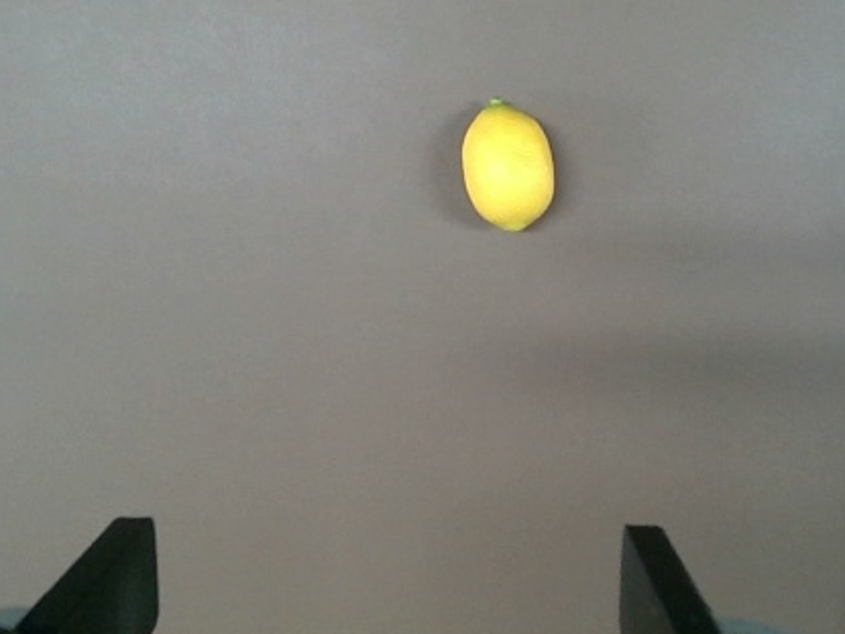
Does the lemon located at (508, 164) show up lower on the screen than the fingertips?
no
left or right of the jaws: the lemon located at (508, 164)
right
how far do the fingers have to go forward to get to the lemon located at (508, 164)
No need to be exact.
~38cm
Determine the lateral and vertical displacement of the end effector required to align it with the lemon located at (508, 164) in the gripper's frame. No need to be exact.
6cm right, 10cm up
